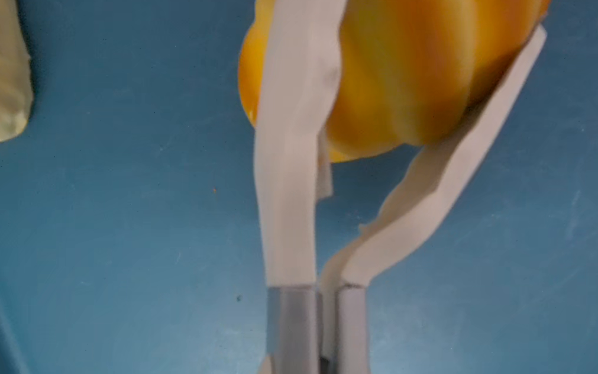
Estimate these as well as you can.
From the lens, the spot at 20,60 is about 5.5 inches away.
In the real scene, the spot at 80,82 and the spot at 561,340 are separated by 7.7 inches, point to point.
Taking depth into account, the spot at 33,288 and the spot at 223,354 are 3.2 inches apart.
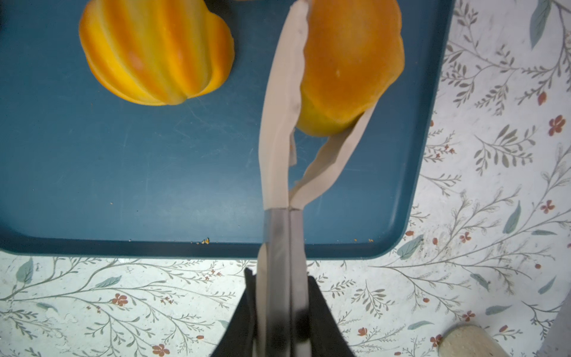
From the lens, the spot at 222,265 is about 8.0 inches away.
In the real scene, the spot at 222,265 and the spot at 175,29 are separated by 7.4 inches, point to point.
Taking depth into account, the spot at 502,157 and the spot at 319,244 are 7.6 inches apart.
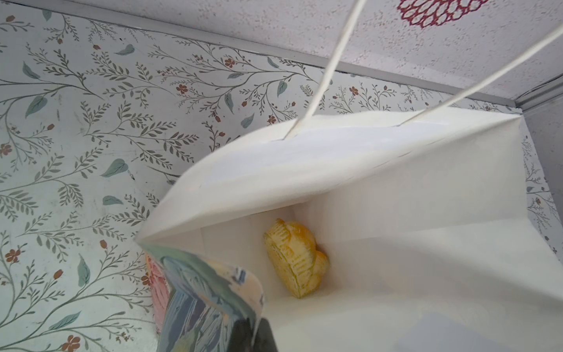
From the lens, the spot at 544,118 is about 29.5 inches away.
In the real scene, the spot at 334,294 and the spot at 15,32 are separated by 19.6 inches, point to point.
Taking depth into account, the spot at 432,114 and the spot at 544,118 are 32.1 inches apart.
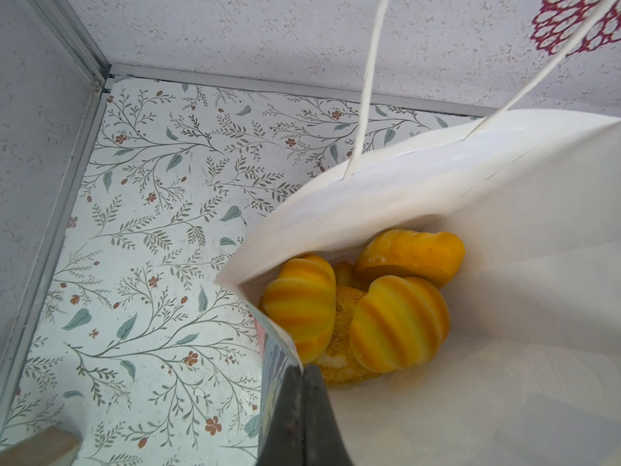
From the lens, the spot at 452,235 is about 8.3 inches away.
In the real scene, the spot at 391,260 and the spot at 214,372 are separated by 10.1 inches, point to point.
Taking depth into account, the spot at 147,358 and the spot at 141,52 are 17.7 inches apart.
